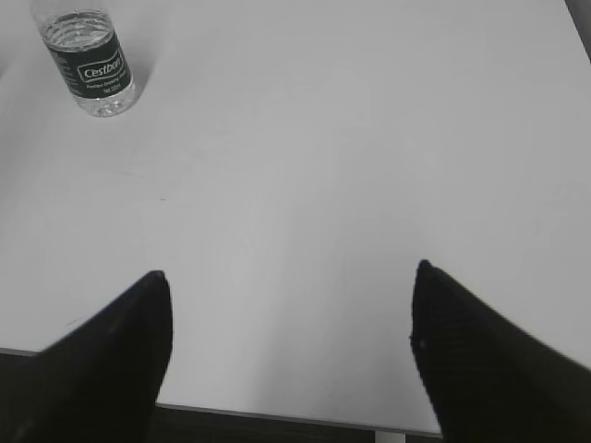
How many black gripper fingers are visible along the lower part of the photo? Two black gripper fingers are visible.
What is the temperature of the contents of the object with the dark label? The temperature cannot be determined from the photo.
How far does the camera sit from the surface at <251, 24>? 21.9 inches.
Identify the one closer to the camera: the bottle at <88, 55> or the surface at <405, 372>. The surface at <405, 372>.
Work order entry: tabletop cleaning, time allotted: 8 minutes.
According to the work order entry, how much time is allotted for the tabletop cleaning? 8 minutes.
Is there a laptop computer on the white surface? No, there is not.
